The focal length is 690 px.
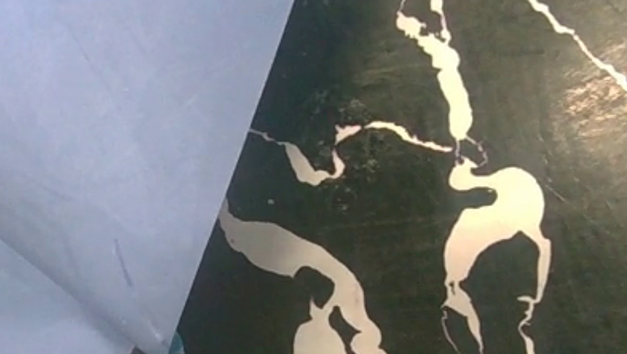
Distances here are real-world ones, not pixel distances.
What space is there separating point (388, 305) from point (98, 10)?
3.45 inches

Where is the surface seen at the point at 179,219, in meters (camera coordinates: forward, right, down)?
(0.149, -0.029, 0.009)

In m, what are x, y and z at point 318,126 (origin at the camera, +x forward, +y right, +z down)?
(0.145, 0.000, -0.010)

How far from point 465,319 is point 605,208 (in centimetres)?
3.4

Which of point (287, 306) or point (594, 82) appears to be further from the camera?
point (287, 306)

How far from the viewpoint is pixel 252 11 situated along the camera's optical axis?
13.6cm

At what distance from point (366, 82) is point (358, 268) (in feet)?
0.13

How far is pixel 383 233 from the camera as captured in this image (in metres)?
0.15

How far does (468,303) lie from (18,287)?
110 millimetres

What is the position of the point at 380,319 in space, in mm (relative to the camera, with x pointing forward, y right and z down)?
(155, 14, 32)

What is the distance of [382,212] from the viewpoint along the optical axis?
0.15 metres

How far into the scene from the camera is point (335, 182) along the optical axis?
14.8 cm

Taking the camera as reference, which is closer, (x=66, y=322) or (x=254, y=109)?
(x=254, y=109)

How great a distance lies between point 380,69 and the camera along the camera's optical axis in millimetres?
140

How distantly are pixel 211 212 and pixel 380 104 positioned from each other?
40 mm

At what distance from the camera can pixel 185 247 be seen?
0.15 meters

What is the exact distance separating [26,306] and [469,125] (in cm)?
11.6

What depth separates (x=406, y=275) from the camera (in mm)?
151

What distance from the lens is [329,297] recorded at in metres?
0.16

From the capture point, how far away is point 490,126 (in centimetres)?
13.9

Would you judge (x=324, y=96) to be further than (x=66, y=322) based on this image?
No
